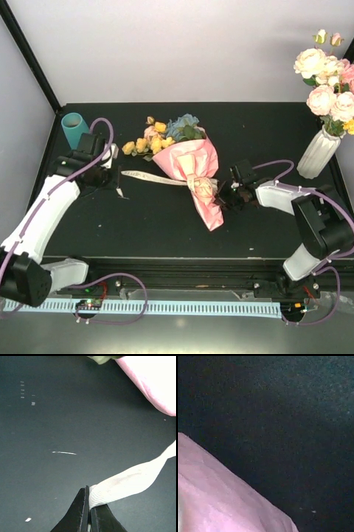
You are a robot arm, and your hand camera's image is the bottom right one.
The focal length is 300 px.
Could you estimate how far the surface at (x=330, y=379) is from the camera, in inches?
3.0

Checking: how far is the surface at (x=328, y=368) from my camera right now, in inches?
2.9

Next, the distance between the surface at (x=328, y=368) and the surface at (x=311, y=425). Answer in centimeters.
1.6

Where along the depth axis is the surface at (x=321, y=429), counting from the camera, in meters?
0.082

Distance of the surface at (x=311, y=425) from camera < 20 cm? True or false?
True

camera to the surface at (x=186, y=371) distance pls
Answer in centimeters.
10.6

